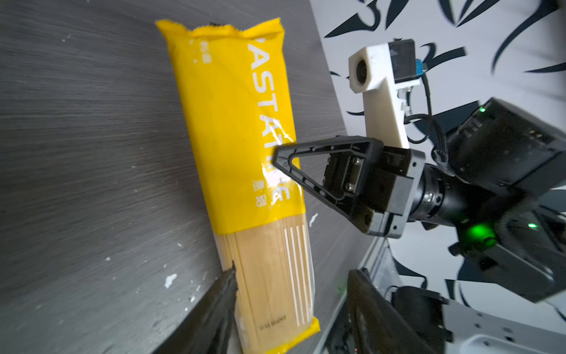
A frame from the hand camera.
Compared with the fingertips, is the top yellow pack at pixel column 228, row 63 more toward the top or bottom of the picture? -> top
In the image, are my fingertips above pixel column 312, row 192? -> no
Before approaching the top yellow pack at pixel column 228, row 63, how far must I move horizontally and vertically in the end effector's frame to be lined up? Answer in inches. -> 1.7 in to the left, then 3.5 in up
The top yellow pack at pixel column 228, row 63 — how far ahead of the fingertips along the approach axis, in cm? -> roughly 10.1 cm
